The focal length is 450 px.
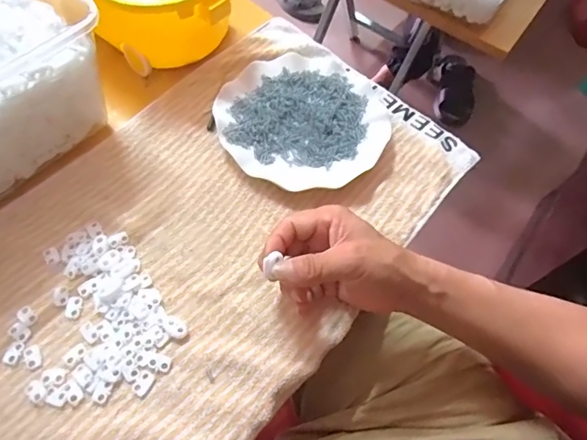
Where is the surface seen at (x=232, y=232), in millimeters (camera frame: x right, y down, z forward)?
(-61, 13, 441)

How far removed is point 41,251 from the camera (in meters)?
0.413

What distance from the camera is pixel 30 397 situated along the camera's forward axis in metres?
0.355

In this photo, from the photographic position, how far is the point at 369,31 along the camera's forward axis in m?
1.305

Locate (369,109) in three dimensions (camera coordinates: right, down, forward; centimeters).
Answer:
(8.6, -12.6, 51.0)

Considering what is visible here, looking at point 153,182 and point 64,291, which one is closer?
point 64,291

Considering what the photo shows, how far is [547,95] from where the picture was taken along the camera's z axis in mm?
1432

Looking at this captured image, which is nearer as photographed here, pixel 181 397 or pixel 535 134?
pixel 181 397

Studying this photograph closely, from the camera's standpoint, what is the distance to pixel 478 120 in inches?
60.20

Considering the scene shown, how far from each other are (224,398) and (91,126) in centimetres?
30.5

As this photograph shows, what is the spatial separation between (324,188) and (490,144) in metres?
1.302

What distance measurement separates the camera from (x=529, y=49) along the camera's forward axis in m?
1.427

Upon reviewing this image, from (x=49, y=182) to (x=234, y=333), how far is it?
0.248m

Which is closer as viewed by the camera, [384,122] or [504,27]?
[384,122]

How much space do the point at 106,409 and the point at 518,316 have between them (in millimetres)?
342

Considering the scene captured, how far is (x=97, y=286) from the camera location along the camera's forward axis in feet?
1.315

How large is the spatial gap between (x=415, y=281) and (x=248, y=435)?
182mm

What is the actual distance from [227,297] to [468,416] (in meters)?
0.246

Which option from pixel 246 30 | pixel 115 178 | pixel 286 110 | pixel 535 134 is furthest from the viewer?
pixel 535 134

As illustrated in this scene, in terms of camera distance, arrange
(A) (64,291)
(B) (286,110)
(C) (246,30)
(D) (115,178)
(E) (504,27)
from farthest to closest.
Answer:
(E) (504,27) → (C) (246,30) → (B) (286,110) → (D) (115,178) → (A) (64,291)

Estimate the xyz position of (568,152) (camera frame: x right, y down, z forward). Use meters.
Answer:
(0.893, -0.219, 1.463)

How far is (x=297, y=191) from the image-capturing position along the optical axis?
0.450 m

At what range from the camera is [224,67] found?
0.549 m
